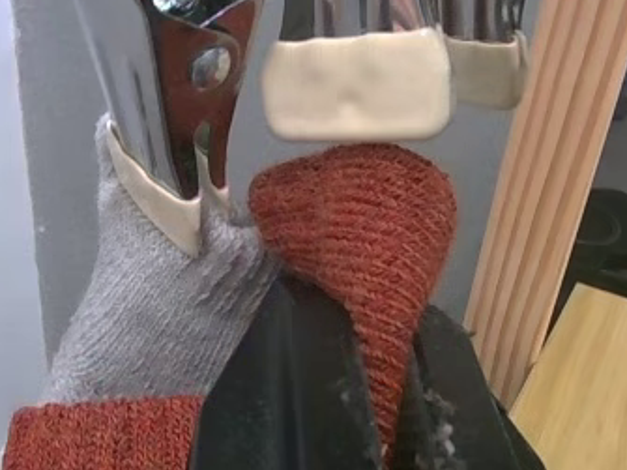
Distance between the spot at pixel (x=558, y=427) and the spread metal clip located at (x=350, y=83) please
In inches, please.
12.9 in
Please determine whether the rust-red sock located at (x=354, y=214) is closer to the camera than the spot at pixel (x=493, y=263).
Yes
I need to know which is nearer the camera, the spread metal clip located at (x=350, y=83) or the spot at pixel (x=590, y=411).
The spread metal clip located at (x=350, y=83)
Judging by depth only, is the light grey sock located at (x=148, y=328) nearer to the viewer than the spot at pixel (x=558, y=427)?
Yes
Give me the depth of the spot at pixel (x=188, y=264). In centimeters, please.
10.0 cm
